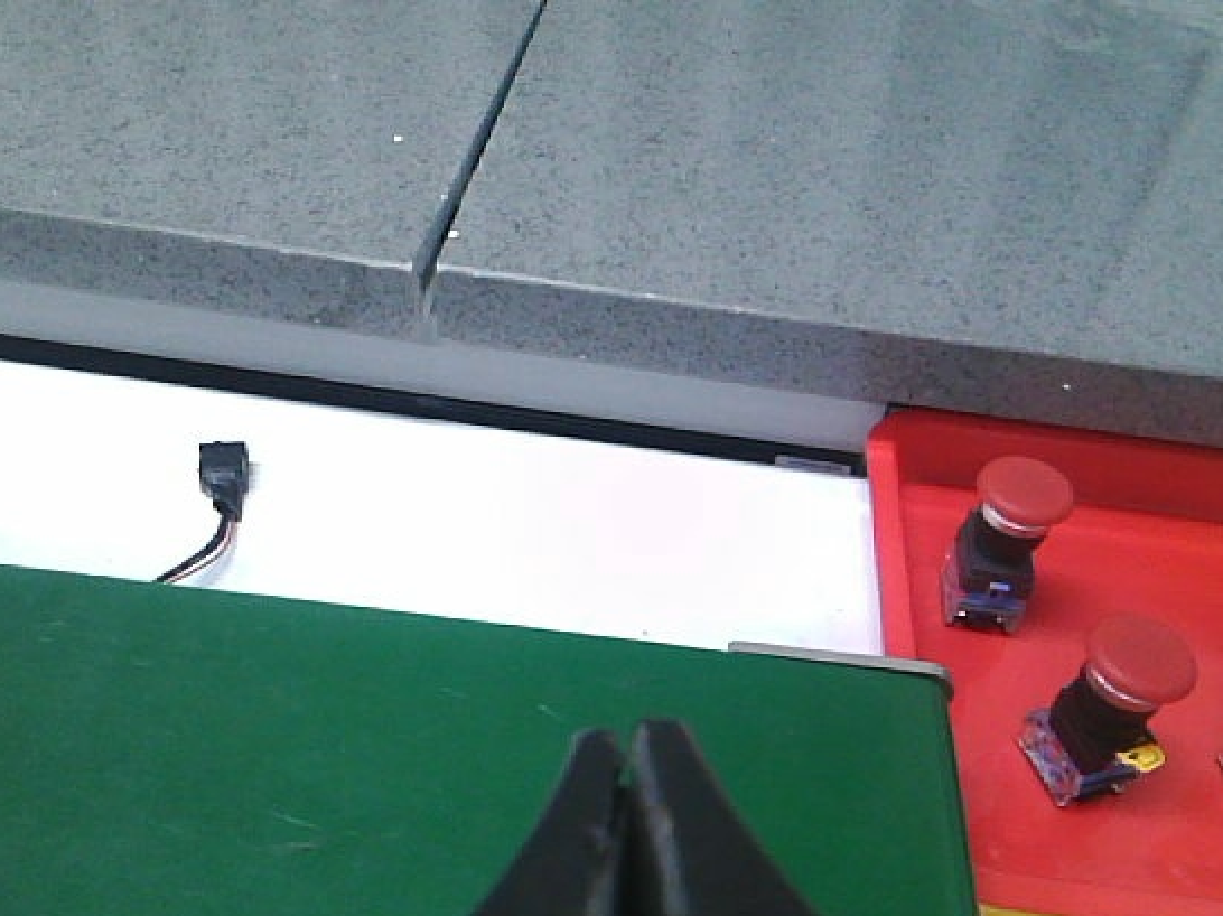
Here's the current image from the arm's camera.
Teleop here, how wide is the round red-capped push button at 1141,670 so I can set the jaws?
[a] 0.036 m [b] 0.020 m

[a] 0.036 m

I need the actual distance from the red plastic tray at 1210,543 to the green conveyor belt at 211,816, not the on-screen one.
[a] 0.817 m [b] 0.463 m

[b] 0.463 m

Find the depth of the round red-capped push button at 1141,670.
[a] 0.244 m [b] 0.599 m [c] 0.382 m [d] 0.155 m

[c] 0.382 m

Which is farther out, the red plastic tray or the green conveyor belt?
[a] the red plastic tray [b] the green conveyor belt

[a] the red plastic tray

